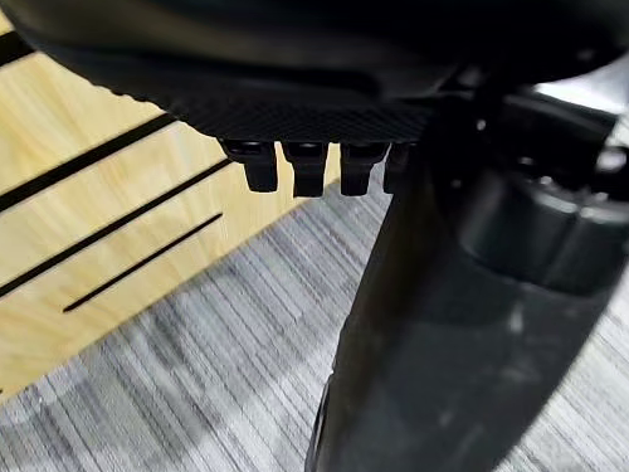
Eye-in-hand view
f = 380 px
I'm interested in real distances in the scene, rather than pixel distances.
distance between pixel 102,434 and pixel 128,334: 139 millimeters.
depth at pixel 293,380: 586 millimeters.
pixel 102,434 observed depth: 545 millimeters.
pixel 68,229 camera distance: 319 millimeters.
